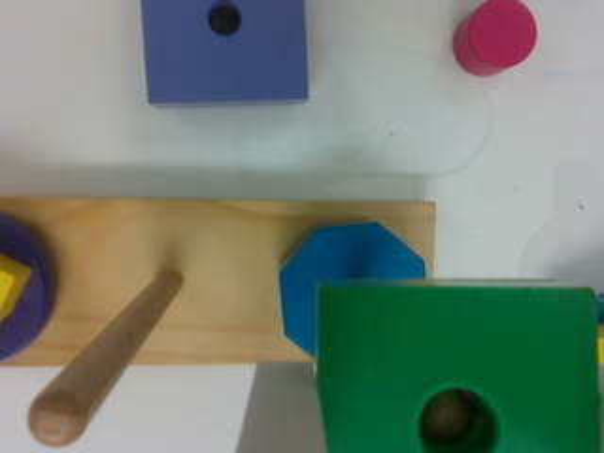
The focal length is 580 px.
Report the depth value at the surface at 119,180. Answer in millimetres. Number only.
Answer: 313
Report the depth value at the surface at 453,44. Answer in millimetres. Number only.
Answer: 315
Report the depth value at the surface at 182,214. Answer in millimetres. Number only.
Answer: 300
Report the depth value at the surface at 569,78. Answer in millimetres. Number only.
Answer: 321
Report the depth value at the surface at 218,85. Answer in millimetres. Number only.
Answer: 285
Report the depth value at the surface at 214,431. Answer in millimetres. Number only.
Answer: 328
